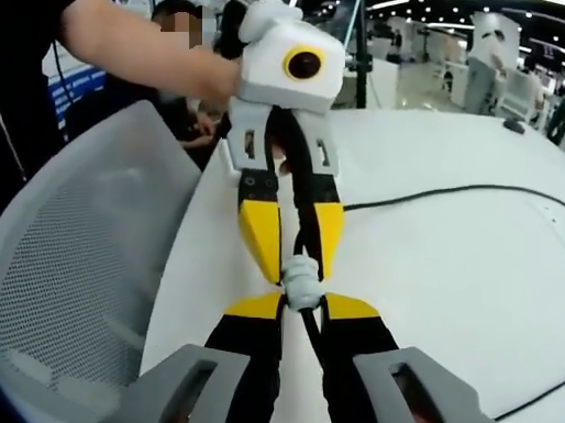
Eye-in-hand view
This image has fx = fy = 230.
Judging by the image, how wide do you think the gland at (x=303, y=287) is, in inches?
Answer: Roughly 0.7 in.
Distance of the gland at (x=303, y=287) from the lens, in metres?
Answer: Roughly 0.108 m.
